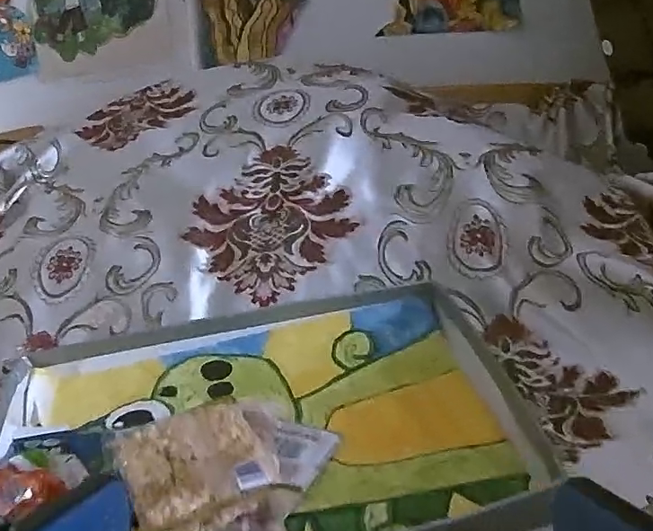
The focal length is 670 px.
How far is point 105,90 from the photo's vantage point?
1.113 m

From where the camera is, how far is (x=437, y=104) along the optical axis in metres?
0.788

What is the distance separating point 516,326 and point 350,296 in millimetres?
139

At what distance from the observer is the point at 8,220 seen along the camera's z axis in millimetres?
702

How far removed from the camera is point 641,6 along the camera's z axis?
2.249 ft

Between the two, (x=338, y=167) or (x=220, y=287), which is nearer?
(x=220, y=287)

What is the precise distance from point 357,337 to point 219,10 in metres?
0.749

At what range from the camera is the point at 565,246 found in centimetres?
56.9

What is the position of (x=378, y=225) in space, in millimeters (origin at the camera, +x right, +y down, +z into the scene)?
(48, -37, 617)

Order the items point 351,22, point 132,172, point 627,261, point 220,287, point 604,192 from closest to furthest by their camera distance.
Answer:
point 627,261
point 220,287
point 604,192
point 132,172
point 351,22

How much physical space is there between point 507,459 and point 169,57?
92.9 cm

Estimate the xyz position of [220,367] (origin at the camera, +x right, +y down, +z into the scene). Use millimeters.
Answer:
(-84, 80, 519)

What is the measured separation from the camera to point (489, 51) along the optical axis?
1.043 m

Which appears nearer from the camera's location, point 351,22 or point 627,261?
point 627,261

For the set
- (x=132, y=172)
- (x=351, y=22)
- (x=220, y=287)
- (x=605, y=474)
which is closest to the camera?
(x=605, y=474)

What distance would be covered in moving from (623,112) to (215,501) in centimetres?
70.3

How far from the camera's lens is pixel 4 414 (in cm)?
45.1

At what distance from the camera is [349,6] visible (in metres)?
1.042

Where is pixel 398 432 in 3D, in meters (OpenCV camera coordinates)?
(0.048, 0.112, 0.436)

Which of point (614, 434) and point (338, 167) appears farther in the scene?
point (338, 167)

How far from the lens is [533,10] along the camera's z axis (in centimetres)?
101.5

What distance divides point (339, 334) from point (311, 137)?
0.835ft

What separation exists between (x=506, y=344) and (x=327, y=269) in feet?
0.557
